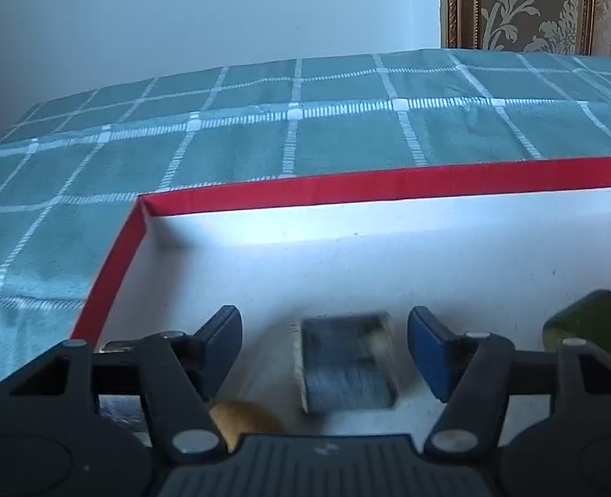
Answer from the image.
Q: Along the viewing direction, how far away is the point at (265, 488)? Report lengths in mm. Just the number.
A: 54
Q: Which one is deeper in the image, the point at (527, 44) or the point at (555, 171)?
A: point at (527, 44)
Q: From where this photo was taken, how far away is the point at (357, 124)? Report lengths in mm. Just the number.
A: 342
